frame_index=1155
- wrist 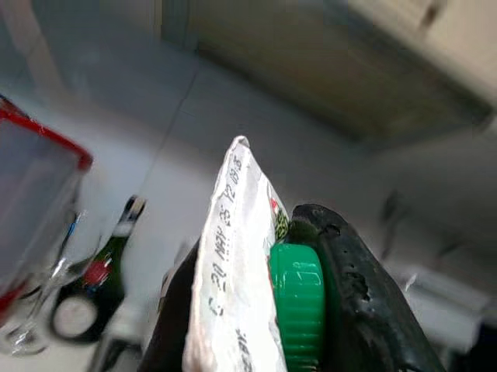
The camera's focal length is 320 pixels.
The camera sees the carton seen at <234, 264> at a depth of 2.4 inches.
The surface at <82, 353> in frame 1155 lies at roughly 17.5 inches from the camera.
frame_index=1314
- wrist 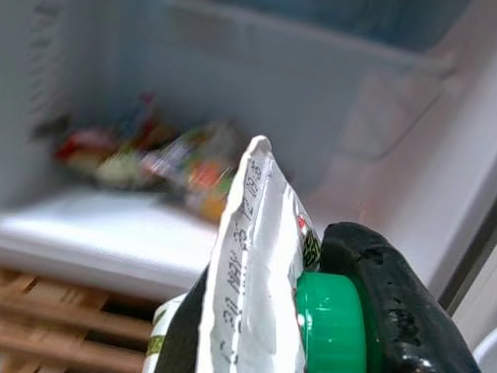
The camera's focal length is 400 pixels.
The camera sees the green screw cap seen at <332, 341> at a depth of 2.5 inches.
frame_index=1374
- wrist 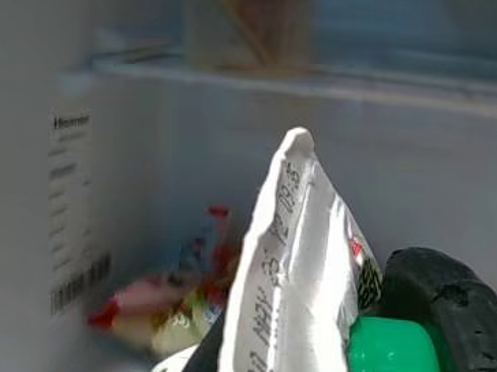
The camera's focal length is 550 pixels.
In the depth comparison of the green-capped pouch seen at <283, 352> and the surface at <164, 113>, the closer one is the green-capped pouch seen at <283, 352>.
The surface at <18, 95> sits 10.9 inches from the camera.
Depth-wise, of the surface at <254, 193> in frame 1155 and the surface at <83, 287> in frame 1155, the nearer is the surface at <254, 193> in frame 1155.
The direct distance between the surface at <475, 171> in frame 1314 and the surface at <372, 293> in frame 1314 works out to 10.4 inches.
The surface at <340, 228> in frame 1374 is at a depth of 3.4 inches.
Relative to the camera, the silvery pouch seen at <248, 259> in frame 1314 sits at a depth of 2.7 inches.
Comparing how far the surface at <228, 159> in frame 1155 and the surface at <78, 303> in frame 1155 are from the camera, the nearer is the surface at <228, 159> in frame 1155.
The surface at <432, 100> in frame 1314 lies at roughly 14.3 inches from the camera.
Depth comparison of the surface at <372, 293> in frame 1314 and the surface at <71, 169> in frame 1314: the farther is the surface at <71, 169> in frame 1314.
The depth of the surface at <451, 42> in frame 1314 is 13.8 inches.
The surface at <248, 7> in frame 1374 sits 12.1 inches from the camera.
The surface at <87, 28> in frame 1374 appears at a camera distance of 12.6 inches.
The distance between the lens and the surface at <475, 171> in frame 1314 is 11.1 inches.
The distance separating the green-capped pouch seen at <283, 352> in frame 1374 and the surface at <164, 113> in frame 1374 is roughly 14.3 inches.
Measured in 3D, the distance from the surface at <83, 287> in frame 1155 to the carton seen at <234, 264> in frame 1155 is 19.2 inches.
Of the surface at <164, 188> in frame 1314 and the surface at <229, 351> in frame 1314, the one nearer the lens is the surface at <229, 351> in frame 1314.
